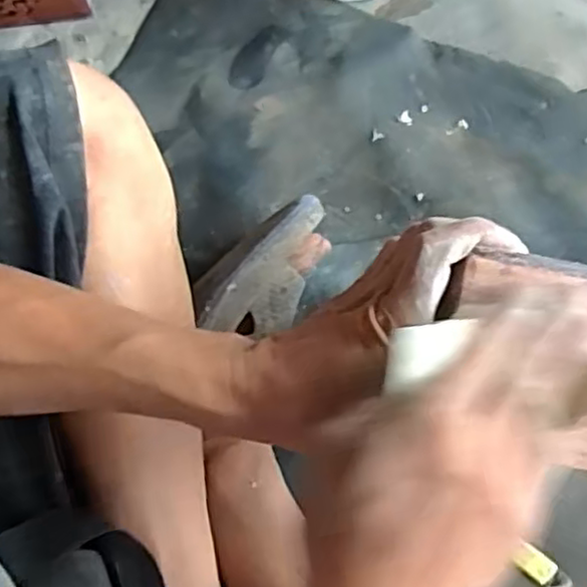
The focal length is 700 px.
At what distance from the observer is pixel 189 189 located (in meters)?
0.620

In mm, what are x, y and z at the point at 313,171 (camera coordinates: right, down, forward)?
(19, -110, 617)

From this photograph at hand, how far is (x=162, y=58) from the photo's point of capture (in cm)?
66.0

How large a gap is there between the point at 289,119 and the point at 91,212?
0.860 ft

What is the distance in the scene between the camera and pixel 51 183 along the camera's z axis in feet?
1.265

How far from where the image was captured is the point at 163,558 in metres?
0.453

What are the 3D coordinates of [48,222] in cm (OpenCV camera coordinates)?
(-13.2, -4.0, 38.7)

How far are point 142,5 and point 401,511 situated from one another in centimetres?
57.8

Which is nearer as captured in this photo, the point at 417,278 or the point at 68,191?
the point at 417,278

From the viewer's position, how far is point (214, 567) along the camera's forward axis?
1.554 ft

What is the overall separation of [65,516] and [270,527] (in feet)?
0.468

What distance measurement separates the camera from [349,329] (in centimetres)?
33.3

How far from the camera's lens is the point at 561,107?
0.630 meters

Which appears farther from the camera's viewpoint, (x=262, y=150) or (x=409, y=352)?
(x=262, y=150)

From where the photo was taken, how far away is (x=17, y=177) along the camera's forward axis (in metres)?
0.389

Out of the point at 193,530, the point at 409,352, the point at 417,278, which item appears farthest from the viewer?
the point at 193,530

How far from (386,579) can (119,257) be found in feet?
0.824

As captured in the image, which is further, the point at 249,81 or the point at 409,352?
the point at 249,81

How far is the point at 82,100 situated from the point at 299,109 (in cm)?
26.3

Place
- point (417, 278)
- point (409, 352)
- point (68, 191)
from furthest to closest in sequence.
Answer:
1. point (68, 191)
2. point (417, 278)
3. point (409, 352)

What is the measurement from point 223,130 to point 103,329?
321mm

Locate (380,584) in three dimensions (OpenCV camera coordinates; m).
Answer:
(0.032, 0.104, 0.256)

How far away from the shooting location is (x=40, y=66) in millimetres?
391
